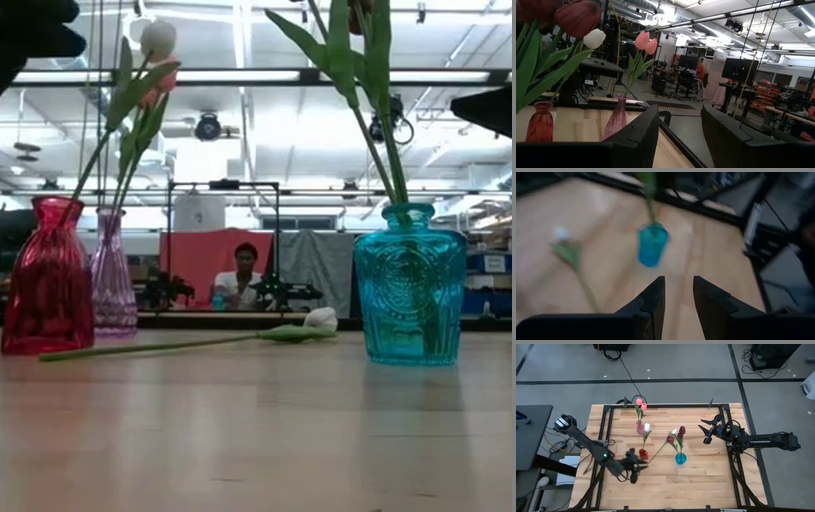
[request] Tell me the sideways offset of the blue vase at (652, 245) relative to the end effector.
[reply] Left 1.6 inches.
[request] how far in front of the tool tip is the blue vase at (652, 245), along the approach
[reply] Approx. 8.2 inches.
